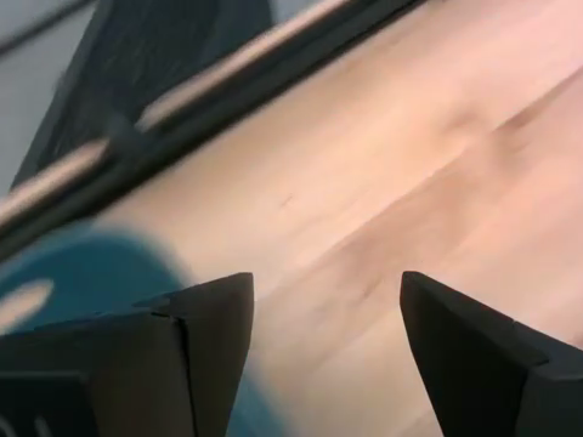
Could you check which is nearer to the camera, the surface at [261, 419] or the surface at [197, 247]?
the surface at [261, 419]
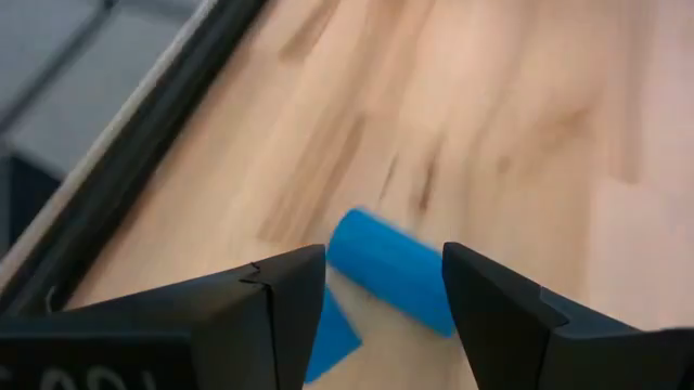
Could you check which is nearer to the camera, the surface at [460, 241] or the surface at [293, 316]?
the surface at [293, 316]
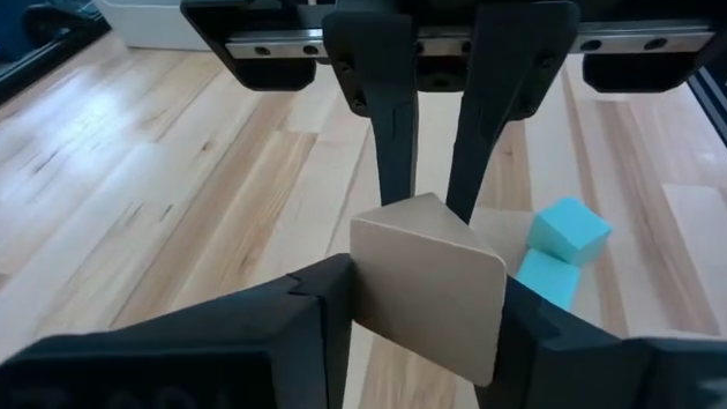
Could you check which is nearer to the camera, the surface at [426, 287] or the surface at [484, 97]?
the surface at [426, 287]
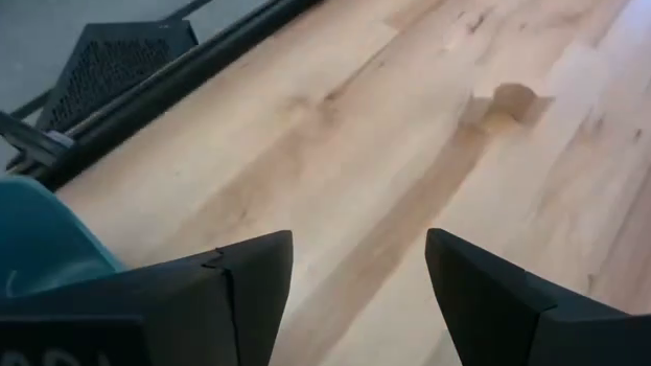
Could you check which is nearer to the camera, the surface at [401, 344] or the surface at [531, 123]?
the surface at [401, 344]
